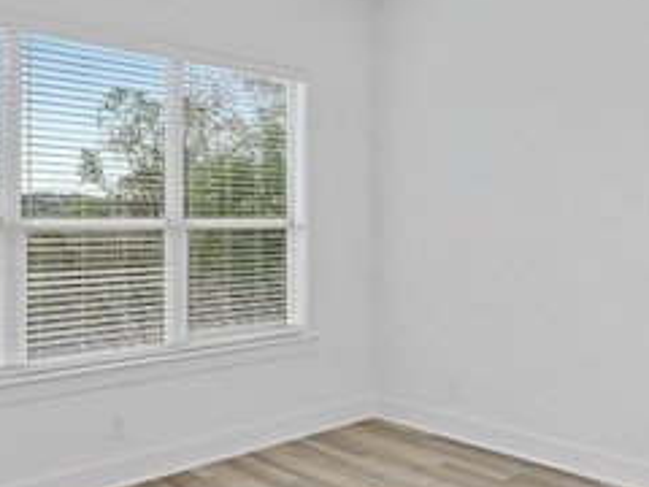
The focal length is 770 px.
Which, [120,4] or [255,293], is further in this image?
[255,293]

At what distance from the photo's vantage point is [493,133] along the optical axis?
4.35 meters

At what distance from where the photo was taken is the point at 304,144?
470cm

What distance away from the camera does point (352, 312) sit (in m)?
4.99

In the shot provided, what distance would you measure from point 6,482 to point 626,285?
119 inches

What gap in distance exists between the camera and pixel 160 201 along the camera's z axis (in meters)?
4.06

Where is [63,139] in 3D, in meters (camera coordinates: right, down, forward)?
(-1.22, -0.50, 3.66)

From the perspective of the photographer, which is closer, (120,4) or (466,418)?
(120,4)

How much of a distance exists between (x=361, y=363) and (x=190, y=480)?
1.50 meters

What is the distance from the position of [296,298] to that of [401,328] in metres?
0.72

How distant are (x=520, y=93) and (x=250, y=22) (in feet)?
5.18

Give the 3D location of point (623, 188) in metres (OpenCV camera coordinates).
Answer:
(1.50, -0.28, 3.74)

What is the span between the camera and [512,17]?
13.8 feet

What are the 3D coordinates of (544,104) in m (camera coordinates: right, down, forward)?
(1.21, -0.76, 4.08)

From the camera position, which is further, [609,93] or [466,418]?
[466,418]

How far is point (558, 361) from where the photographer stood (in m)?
4.06

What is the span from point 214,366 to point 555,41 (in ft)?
8.35

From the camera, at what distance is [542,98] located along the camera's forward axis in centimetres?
409

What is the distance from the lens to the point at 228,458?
4.24m

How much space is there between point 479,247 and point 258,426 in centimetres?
164

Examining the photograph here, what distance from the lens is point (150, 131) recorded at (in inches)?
157
